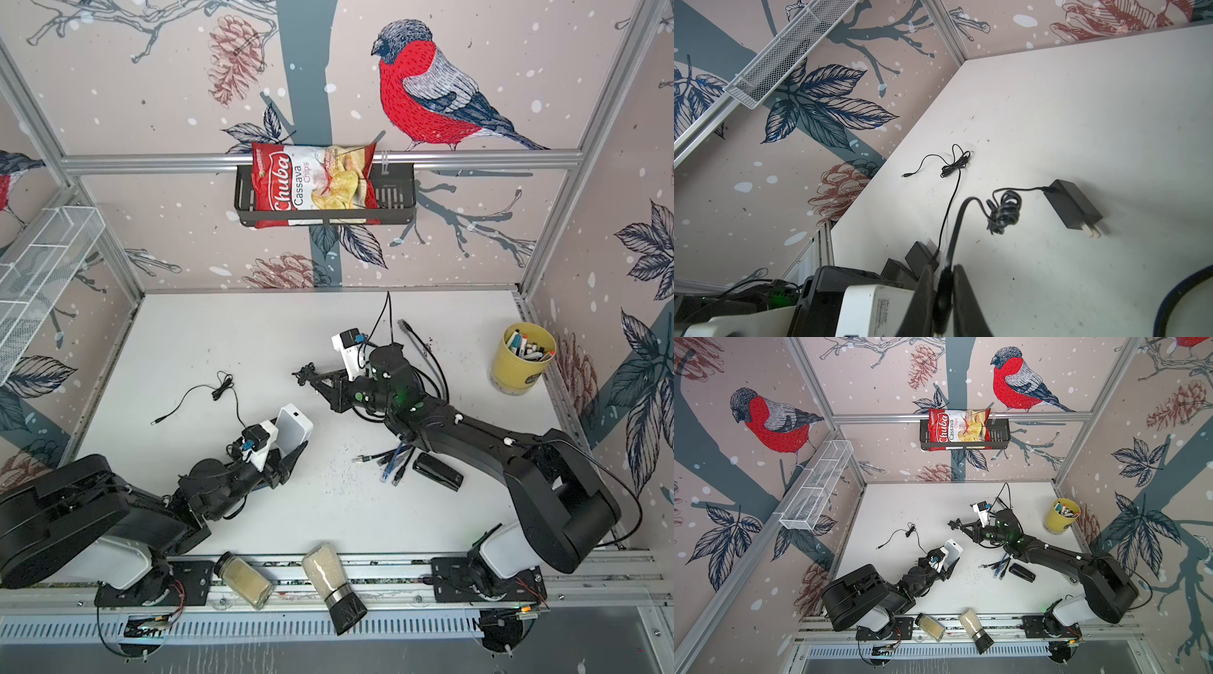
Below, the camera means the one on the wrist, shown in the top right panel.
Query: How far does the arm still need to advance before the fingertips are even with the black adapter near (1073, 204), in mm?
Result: 110 mm
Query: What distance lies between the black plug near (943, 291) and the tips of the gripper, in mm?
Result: 12 mm
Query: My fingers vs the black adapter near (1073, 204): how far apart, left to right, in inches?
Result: right 6.0 in
